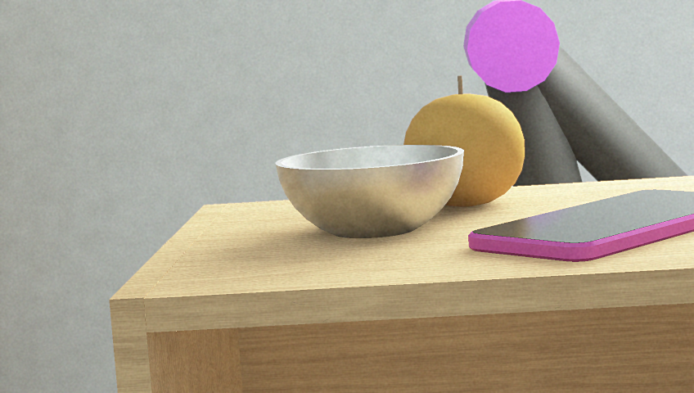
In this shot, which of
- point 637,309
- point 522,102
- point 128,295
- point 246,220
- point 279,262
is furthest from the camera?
point 522,102

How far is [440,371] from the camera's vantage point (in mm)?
875

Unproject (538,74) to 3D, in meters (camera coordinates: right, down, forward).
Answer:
(0.166, -0.106, 1.267)

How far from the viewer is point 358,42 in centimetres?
365.3

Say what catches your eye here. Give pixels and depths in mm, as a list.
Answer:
- phone (592, 228): 656 mm

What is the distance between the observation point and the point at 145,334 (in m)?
0.61

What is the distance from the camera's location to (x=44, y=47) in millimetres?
4151

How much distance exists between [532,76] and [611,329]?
0.44m

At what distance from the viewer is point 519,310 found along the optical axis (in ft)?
1.97

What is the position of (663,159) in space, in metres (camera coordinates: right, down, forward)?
(0.281, -0.033, 1.304)

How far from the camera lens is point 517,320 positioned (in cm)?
86.8

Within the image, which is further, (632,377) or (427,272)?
(632,377)

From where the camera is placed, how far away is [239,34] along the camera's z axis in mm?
3822

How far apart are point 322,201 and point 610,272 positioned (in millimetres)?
159

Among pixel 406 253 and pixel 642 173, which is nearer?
pixel 406 253

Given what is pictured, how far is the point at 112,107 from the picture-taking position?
406.5 cm

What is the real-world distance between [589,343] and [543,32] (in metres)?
0.46

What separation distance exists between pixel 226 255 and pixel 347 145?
3.02 meters
